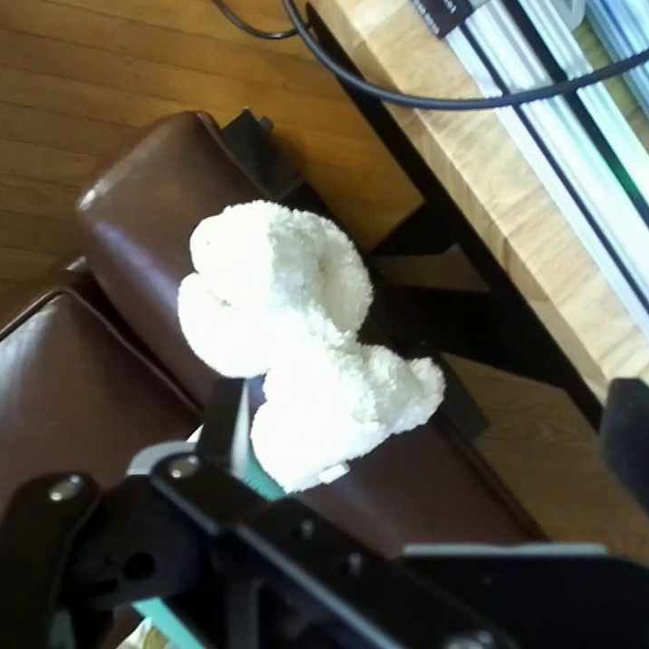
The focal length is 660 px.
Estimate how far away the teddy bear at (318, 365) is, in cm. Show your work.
Actual span: about 16.0 cm
Edges: (225, 210), (370, 451)
Span in pixels = sqrt((370 - 225)^2 + (451 - 210)^2) = 281 px
Depth = focal length * actual span / span in pixels = 660 * 16.0 / 281 = 37.6 cm
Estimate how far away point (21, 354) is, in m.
0.59
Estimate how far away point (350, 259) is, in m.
0.41
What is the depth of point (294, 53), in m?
1.04
